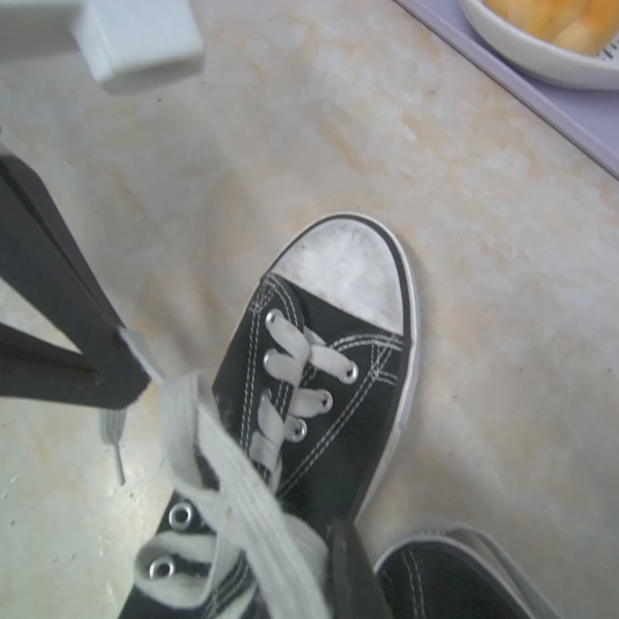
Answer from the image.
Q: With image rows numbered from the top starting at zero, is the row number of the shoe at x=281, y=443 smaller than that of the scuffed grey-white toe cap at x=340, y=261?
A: No
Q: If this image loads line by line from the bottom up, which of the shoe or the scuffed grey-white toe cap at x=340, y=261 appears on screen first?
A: The shoe
